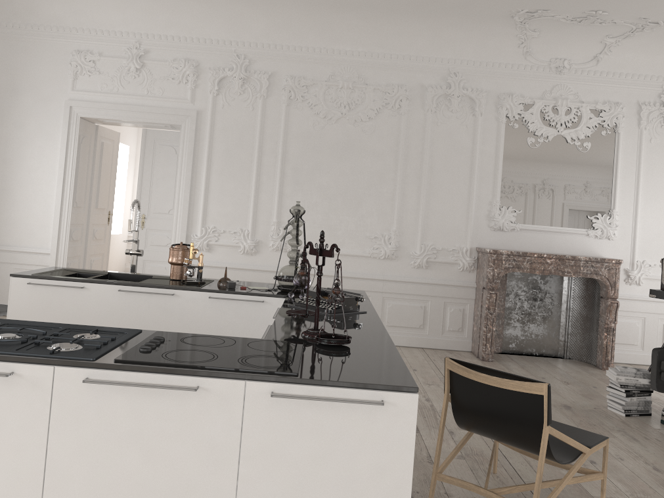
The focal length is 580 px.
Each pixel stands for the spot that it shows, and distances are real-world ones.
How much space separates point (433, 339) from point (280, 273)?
3341 millimetres

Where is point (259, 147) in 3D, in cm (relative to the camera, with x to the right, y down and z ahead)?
(-86, -121, 684)

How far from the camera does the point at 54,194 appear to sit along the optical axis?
685cm

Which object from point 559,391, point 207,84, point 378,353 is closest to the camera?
point 378,353

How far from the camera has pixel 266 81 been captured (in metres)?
6.77

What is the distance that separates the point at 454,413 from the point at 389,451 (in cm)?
119

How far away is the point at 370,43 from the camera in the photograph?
22.2 feet

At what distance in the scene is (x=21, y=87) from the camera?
267 inches

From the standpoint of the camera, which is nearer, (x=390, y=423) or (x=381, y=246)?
(x=390, y=423)

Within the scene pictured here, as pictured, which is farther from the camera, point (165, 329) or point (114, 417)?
point (165, 329)

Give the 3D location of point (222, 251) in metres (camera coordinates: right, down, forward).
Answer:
(-1.30, 0.02, 6.91)

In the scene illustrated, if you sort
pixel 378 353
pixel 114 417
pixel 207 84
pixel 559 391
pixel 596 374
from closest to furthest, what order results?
pixel 114 417 < pixel 378 353 < pixel 559 391 < pixel 596 374 < pixel 207 84

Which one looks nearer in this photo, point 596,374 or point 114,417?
point 114,417

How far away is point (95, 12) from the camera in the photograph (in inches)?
262

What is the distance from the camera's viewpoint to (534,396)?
8.89ft

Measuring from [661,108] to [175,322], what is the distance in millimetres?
6155

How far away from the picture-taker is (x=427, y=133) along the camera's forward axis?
6.84 metres

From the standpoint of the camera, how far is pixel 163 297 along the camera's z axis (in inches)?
157

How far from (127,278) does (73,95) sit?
344cm

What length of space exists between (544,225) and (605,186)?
880 mm

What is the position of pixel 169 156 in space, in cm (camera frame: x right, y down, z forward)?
(-209, -119, 739)

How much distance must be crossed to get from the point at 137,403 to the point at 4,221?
19.4ft

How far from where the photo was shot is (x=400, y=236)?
273 inches
